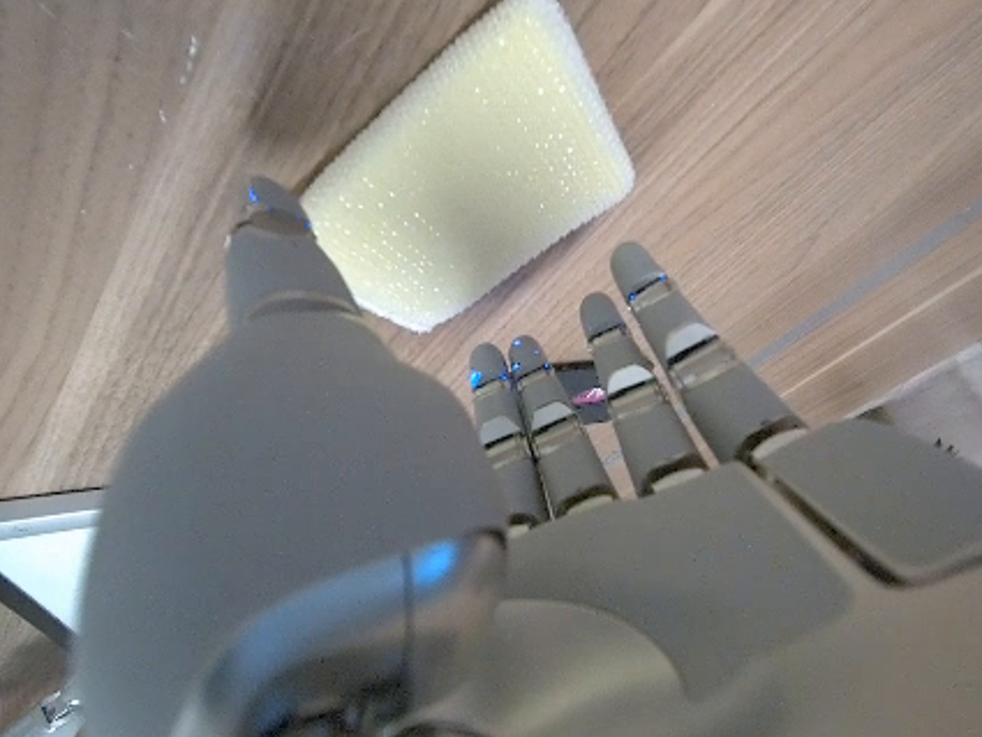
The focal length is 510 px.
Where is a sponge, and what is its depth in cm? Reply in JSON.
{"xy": [488, 162], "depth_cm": 15.2}
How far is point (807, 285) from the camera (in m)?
0.305
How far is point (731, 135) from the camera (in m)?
0.196
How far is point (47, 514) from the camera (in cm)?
23.7
